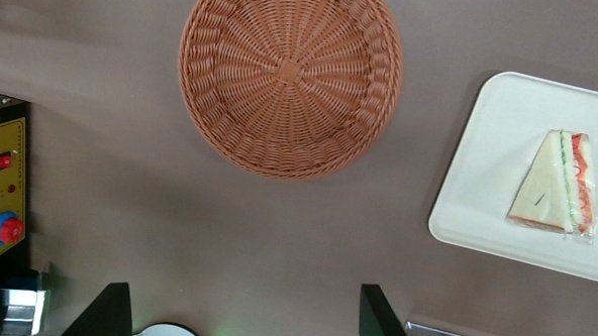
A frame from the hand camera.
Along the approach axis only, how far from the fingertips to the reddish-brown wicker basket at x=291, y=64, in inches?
16.1 inches
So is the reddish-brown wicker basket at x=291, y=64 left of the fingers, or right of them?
right
